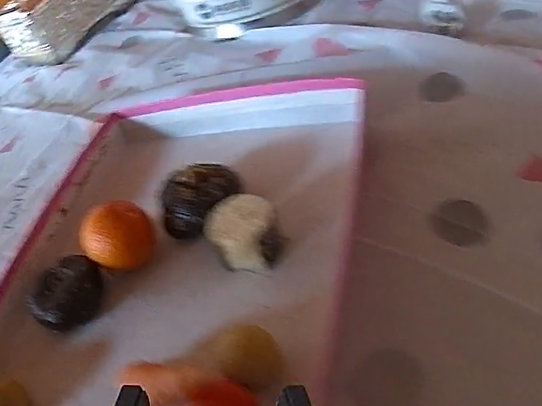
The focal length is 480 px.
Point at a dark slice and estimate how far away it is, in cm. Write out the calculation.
Pixel: (67, 294)
Endpoints: (51, 328), (88, 257)
Apparent size = √((88 - 51)² + (328 - 257)²) = 80 px
Real size ≈ 4.2 cm
Depth = focal length × real size / apparent size = 480 × 4.2 / 80 = 25.2 cm
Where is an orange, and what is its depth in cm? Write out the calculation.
Pixel: (114, 234)
Endpoints: (116, 201), (116, 270)
Apparent size = 270 - 201 = 69 px
Real size ≈ 3.6 cm
Depth = focal length × real size / apparent size = 480 × 3.6 / 69 = 25.0 cm
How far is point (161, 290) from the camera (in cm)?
24.8
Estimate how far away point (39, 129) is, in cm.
44.4
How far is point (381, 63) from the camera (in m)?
0.295
